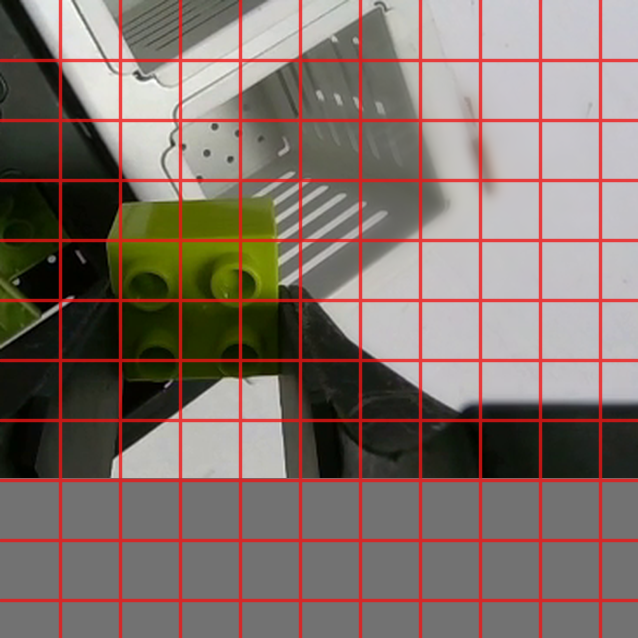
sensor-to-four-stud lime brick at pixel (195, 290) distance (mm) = 135
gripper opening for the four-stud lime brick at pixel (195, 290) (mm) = 32
